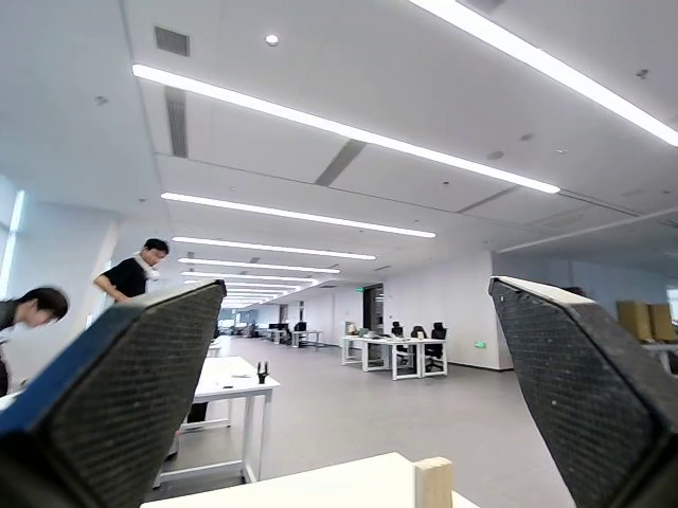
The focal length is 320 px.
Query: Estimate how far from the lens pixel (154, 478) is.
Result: Pixel (154, 478) sits about 66 millimeters away.
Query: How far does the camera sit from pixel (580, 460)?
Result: Looks like 61 millimeters.
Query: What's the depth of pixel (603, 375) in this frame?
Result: It's about 55 millimeters away.
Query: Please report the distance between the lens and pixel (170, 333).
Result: Approximately 71 millimeters.
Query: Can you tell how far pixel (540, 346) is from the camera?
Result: It's roughly 73 millimeters from the lens.
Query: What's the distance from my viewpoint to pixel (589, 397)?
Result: It's 58 millimeters away.
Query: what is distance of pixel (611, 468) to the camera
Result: About 53 millimeters.
